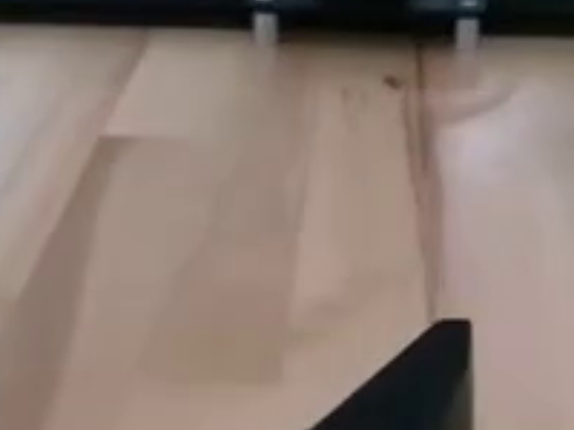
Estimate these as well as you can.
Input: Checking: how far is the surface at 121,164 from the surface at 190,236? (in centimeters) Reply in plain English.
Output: The surface at 121,164 and the surface at 190,236 sit about 6.3 centimeters from each other.
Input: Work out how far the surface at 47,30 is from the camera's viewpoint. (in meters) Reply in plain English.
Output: The surface at 47,30 is at a depth of 0.531 meters.
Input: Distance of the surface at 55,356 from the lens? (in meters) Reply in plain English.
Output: The depth of the surface at 55,356 is 0.319 meters.
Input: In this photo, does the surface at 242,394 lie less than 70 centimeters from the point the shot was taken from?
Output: Yes.
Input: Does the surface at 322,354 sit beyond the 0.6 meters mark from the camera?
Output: No.
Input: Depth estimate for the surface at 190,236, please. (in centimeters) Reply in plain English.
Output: The distance from the camera to the surface at 190,236 is 36.8 centimeters.
